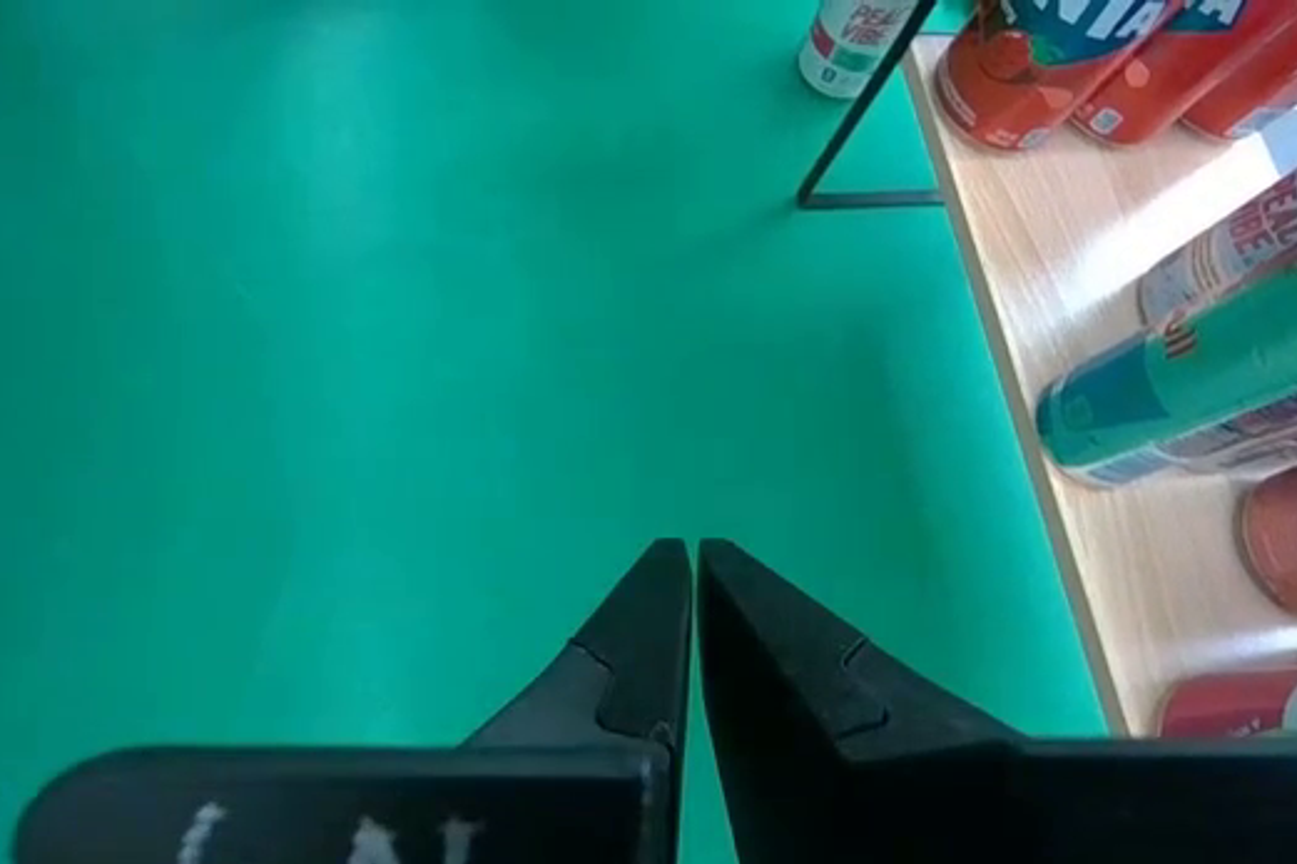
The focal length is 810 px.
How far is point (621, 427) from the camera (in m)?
0.47
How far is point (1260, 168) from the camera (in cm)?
42.1
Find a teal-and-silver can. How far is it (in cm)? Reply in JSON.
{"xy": [1268, 359], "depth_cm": 24.5}
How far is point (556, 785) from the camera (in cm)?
3.4
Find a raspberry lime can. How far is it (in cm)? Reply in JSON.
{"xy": [1036, 51], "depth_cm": 33.2}
